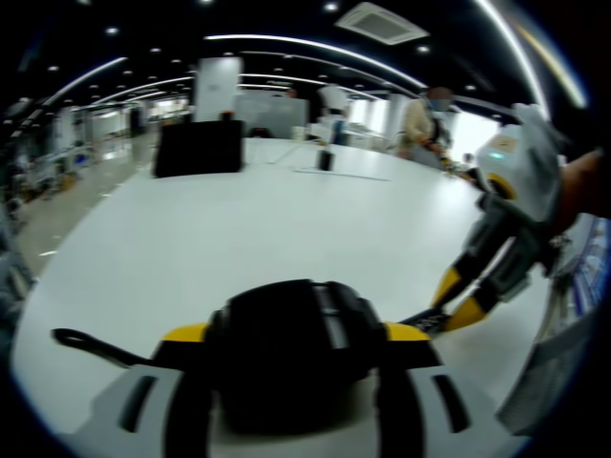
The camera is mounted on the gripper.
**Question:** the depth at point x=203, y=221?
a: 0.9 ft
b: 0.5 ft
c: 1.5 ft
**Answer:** a

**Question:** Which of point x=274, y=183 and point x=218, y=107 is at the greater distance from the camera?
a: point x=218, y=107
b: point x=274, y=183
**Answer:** a

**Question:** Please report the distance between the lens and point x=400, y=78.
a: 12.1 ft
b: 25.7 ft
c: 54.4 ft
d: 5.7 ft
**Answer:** a

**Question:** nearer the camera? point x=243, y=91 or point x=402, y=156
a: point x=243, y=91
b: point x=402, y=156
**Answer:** b

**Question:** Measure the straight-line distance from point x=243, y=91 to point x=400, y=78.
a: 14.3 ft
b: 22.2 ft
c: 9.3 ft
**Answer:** a

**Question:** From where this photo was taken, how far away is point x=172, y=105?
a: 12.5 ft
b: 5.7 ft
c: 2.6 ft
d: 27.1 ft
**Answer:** a

